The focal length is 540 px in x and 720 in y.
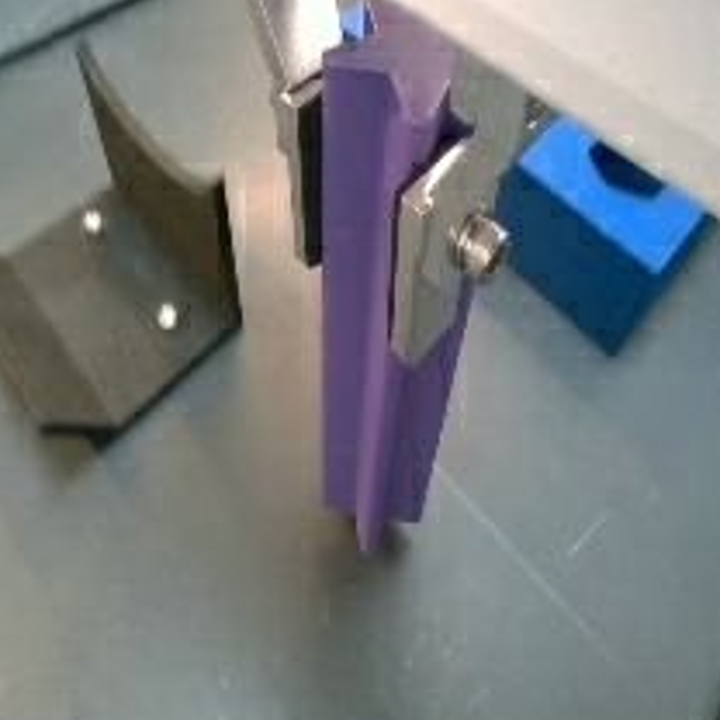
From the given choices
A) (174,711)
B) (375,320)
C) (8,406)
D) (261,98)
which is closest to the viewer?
(375,320)

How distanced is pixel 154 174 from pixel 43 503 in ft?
0.434

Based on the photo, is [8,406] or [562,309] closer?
[8,406]

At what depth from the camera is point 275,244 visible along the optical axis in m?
0.325

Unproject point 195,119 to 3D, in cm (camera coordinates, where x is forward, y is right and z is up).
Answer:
(37.8, -11.5, 12.6)

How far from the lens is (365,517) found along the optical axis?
0.210 meters

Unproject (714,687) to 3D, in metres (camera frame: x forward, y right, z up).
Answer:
(0.221, 0.146, -0.101)

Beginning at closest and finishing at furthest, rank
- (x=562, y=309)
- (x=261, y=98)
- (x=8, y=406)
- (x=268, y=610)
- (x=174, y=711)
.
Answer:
(x=174, y=711) < (x=268, y=610) < (x=8, y=406) < (x=562, y=309) < (x=261, y=98)

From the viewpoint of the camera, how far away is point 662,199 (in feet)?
0.940

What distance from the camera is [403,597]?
0.231 m

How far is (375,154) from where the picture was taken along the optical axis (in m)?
0.135

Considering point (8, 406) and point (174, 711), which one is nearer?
point (174, 711)

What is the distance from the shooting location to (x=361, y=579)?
0.233 m

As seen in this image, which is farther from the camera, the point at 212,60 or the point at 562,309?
the point at 212,60

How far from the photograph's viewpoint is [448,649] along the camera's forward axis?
0.729ft

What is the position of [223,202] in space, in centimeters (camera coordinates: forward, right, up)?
(24.4, -6.2, 5.3)

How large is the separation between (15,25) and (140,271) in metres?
0.223

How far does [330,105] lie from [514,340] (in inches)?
7.76

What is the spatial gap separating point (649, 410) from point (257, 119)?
0.284m

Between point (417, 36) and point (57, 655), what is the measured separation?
217 mm

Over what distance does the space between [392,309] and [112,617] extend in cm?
16.5

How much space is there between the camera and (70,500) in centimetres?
24.2

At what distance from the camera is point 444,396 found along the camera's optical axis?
18.0 cm
